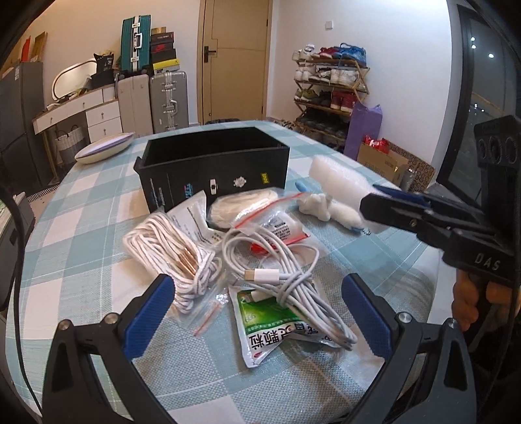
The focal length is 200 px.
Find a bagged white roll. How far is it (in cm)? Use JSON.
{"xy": [234, 205], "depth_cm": 18.2}
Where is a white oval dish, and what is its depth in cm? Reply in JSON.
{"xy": [104, 148], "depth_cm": 36.4}
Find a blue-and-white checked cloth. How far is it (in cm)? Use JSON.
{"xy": [98, 228], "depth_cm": 20.2}
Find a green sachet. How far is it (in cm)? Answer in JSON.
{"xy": [270, 323], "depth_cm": 12.5}
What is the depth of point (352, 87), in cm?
110.2
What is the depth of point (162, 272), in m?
0.14
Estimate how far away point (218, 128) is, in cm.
59.0
